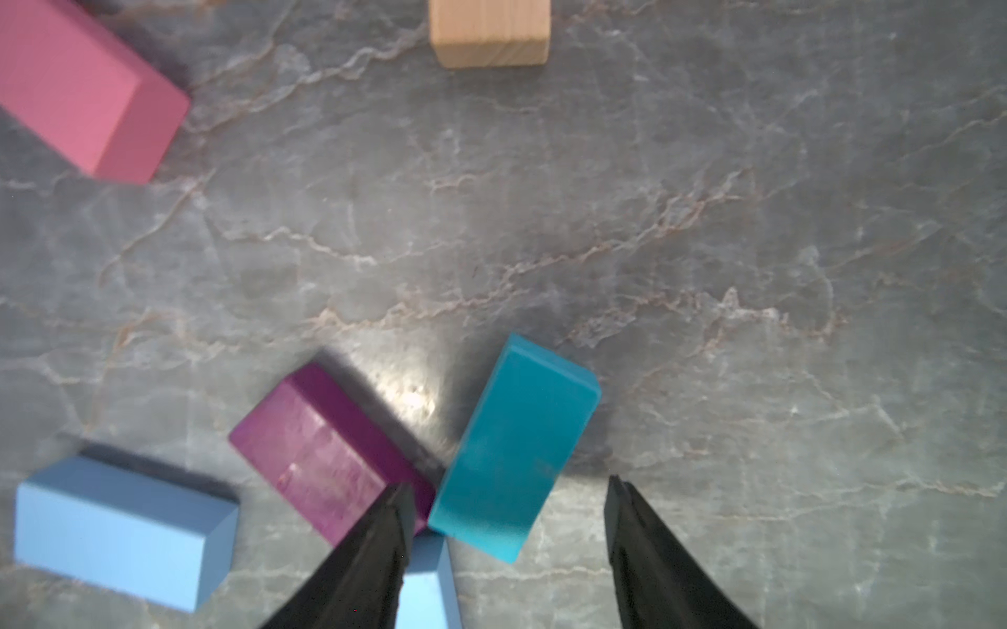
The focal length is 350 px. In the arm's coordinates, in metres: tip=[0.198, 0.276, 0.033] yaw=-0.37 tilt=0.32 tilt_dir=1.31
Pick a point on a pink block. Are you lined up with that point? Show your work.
Pink block: pixel (106, 119)
Going straight down, the gripper lands at: (507, 490)
Error right in the image ~ -0.101 m
Error up in the image ~ 0.095 m
Image right, in the arm's axes = (cos(yaw), sin(yaw)) = (cos(-0.37), sin(-0.37)) = (0.932, -0.362)
Image up, in the arm's axes = (-sin(yaw), cos(yaw)) = (0.362, 0.932)
Move = error right * image right + error up * image up = -0.101 * (0.932, -0.362) + 0.095 * (0.362, 0.932) = (-0.060, 0.125) m
New position = tip + move = (0.198, 0.276) + (-0.060, 0.125) = (0.138, 0.401) m
Distance to move = sqrt((-0.060)**2 + 0.125**2) = 0.139 m
Lined up (within 0.02 m)? 0.139 >= 0.02, so no
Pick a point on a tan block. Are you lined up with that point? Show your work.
Tan block: pixel (484, 33)
Going straight down, the gripper lands at: (507, 490)
Error right in the image ~ -0.006 m
Error up in the image ~ 0.112 m
Image right, in the arm's axes = (cos(yaw), sin(yaw)) = (cos(-0.37), sin(-0.37)) = (0.932, -0.362)
Image up, in the arm's axes = (-sin(yaw), cos(yaw)) = (0.362, 0.932)
Move = error right * image right + error up * image up = -0.006 * (0.932, -0.362) + 0.112 * (0.362, 0.932) = (0.035, 0.107) m
New position = tip + move = (0.198, 0.276) + (0.035, 0.107) = (0.233, 0.383) m
Distance to move = sqrt(0.035**2 + 0.107**2) = 0.113 m
Lined up (within 0.02 m)? 0.113 >= 0.02, so no
